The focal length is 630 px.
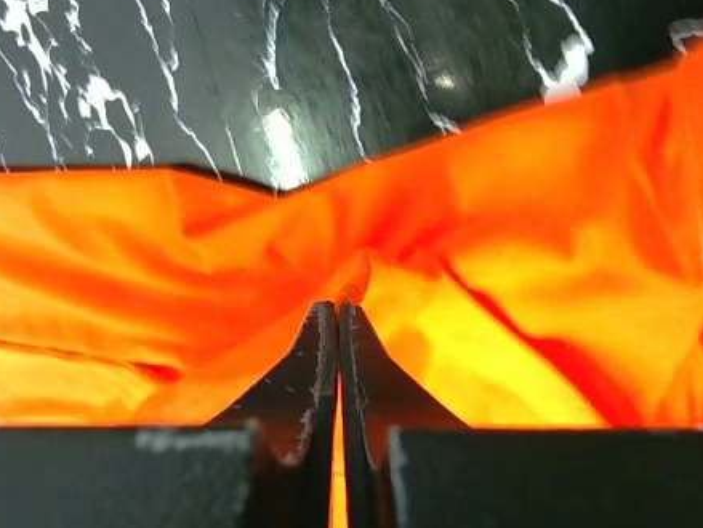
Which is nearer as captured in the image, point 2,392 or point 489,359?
point 489,359

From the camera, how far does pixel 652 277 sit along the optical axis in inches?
6.56

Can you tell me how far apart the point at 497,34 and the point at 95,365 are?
0.27m

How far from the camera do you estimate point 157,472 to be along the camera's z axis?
0.03 metres

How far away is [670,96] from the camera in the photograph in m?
0.15

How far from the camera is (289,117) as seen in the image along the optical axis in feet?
0.74

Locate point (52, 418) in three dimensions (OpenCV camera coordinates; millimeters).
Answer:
(-191, 98, 401)

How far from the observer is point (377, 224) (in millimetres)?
215

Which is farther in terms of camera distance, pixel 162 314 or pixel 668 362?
pixel 162 314

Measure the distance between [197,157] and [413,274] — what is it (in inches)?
4.18

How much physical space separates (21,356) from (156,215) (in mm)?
164

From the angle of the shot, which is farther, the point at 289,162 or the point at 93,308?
the point at 93,308

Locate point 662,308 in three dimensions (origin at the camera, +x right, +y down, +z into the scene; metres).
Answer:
(0.085, 0.012, 0.173)

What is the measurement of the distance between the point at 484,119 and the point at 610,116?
0.04 meters

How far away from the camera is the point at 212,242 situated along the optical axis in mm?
250

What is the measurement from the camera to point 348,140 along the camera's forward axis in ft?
0.72

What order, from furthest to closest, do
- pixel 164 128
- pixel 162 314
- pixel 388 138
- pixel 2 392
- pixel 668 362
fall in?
pixel 2 392 → pixel 162 314 → pixel 164 128 → pixel 388 138 → pixel 668 362

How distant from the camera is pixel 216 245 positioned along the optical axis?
250 mm

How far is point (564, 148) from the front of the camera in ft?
0.56

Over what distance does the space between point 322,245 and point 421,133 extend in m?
0.05

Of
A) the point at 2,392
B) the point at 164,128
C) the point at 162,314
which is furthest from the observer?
the point at 2,392

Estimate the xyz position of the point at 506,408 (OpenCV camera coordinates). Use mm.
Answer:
(56, 52, 227)

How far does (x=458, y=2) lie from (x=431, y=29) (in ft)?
0.04
